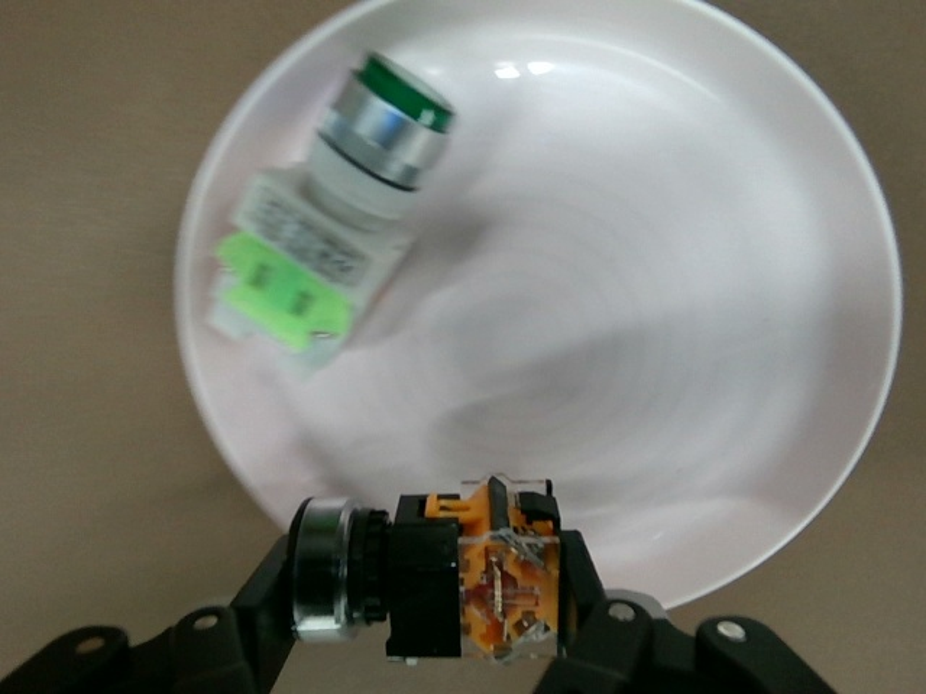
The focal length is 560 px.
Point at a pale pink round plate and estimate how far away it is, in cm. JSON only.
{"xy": [753, 362], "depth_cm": 15.3}
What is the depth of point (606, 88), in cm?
13.1
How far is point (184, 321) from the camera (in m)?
0.15
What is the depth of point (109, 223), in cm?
16.9
